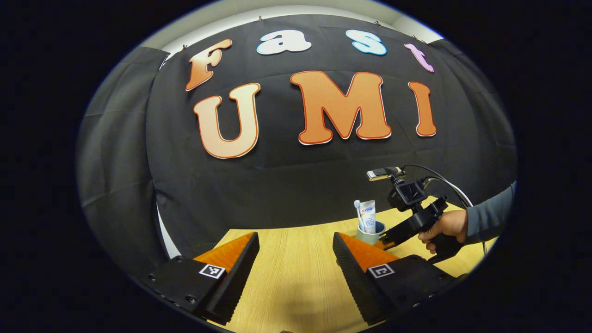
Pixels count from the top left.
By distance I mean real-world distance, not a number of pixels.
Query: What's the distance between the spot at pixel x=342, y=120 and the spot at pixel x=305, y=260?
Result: 23.4 in
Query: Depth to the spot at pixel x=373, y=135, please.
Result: 20.6 in
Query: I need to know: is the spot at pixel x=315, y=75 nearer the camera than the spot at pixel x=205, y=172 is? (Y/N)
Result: Y
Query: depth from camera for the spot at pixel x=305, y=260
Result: 17.0 in
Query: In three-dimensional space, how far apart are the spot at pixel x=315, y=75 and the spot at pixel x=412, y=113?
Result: 18.9 in
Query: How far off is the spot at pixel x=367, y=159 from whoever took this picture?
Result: 22.0 in
